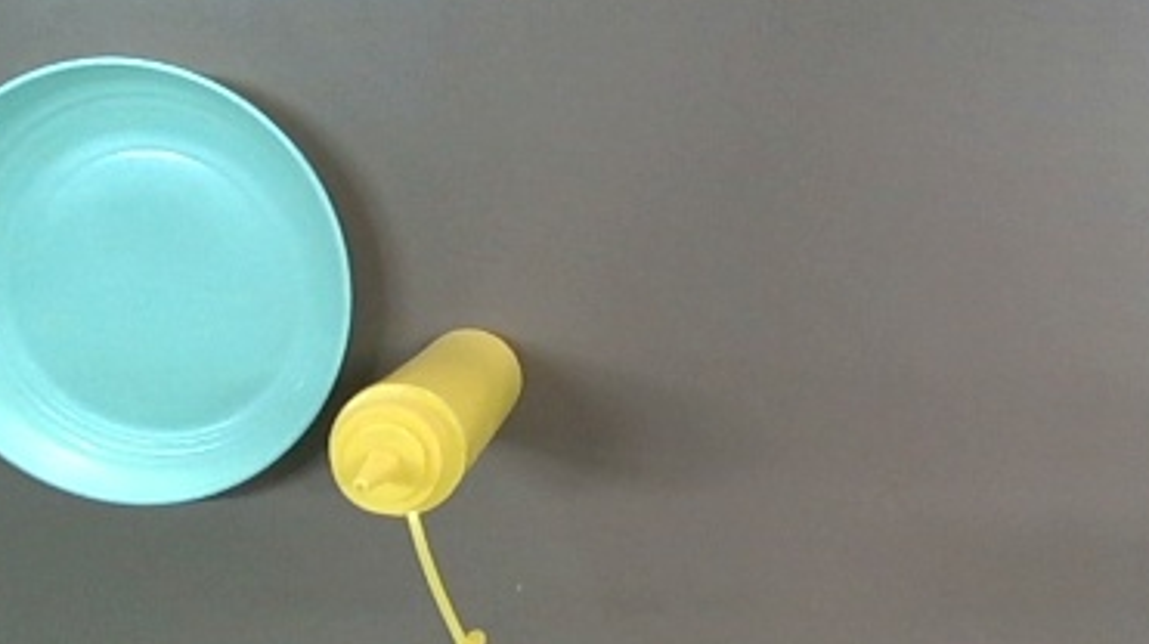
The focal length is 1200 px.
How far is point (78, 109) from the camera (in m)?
0.534
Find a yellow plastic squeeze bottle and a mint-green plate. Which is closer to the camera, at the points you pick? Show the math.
Yellow plastic squeeze bottle: pixel (410, 438), depth ≈ 41.3 cm
Mint-green plate: pixel (125, 267), depth ≈ 55.1 cm
Depths: 41.3 < 55.1
Closer to the camera: yellow plastic squeeze bottle
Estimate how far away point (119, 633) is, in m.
0.581
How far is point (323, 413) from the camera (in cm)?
56.4
